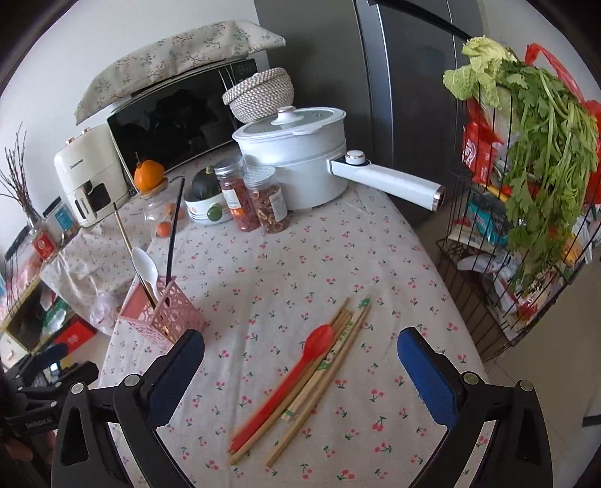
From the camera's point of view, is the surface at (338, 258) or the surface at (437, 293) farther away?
surface at (338, 258)
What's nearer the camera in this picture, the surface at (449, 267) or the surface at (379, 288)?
surface at (379, 288)
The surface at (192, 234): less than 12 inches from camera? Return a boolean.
False
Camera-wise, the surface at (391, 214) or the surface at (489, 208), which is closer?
surface at (489, 208)
